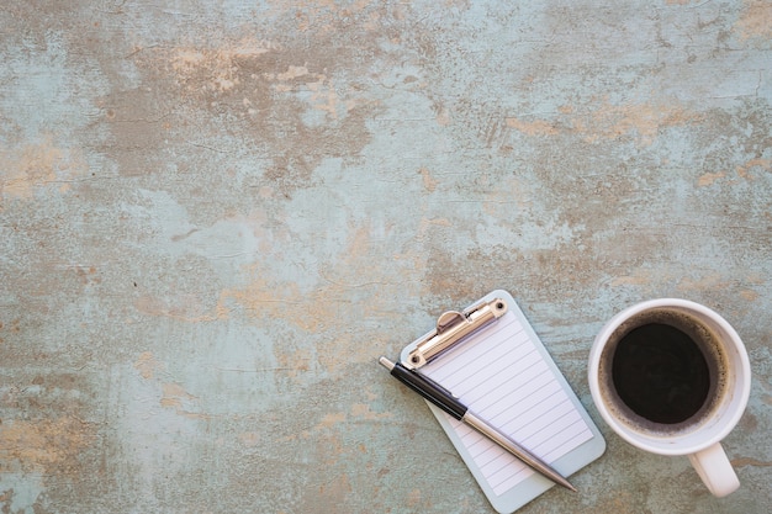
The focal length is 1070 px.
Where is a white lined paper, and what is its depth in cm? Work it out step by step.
Pixel: (509, 401)
Endpoints: (474, 334), (548, 462)
Size in the image = √((548 - 474)² + (462 - 334)²) = 148 px
Real size ≈ 8.8 cm
Distance = focal length × real size / size in the image = 1070 × 8.8 / 148 = 63.6 cm
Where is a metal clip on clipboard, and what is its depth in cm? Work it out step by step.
Pixel: (454, 330)
Endpoints: (402, 363), (502, 300)
Size in the image = √((502 - 402)² + (363 - 300)²) = 118 px
Real size ≈ 7.0 cm
Distance = focal length × real size / size in the image = 1070 × 7.0 / 118 = 63.5 cm
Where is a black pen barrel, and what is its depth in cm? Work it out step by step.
Pixel: (429, 391)
Endpoints: (392, 367), (465, 413)
Size in the image = √((465 - 392)² + (413 - 367)²) = 86 px
Real size ≈ 5.1 cm
Distance = focal length × real size / size in the image = 1070 × 5.1 / 86 = 63.5 cm
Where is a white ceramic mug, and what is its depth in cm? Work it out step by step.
Pixel: (689, 432)
Endpoints: (623, 311), (739, 486)
Size in the image = √((739 - 623)² + (486 - 311)²) = 210 px
Real size ≈ 11.3 cm
Distance = focal length × real size / size in the image = 1070 × 11.3 / 210 = 57.6 cm
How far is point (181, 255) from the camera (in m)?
0.654
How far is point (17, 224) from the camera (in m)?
0.656
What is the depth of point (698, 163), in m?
0.648
